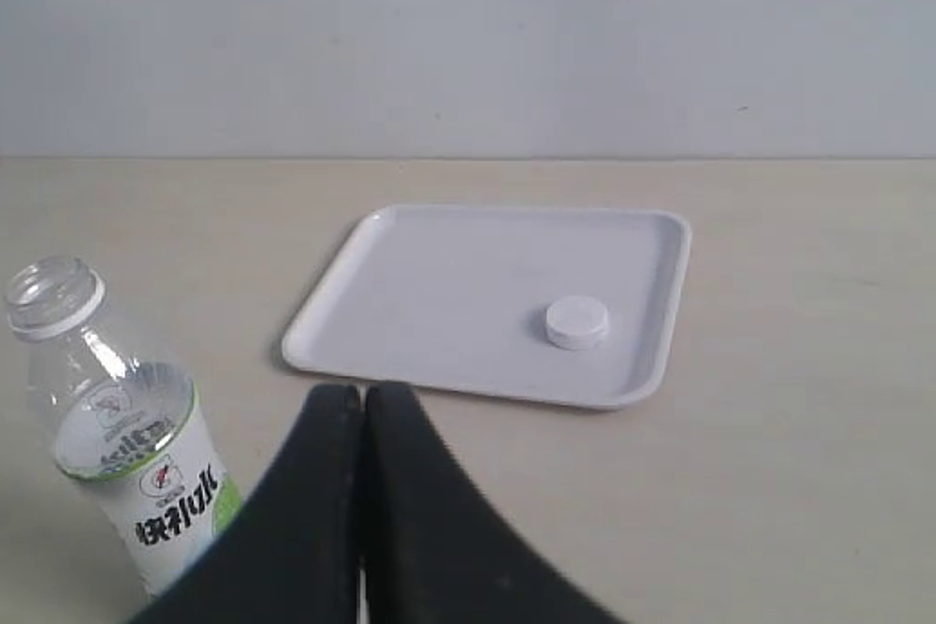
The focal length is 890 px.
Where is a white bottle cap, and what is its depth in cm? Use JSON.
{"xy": [576, 319], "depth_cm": 57.9}
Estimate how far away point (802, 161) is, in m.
0.673
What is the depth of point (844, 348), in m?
0.520
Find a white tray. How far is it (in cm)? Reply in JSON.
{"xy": [435, 295], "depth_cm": 64.8}
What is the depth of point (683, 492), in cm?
46.9
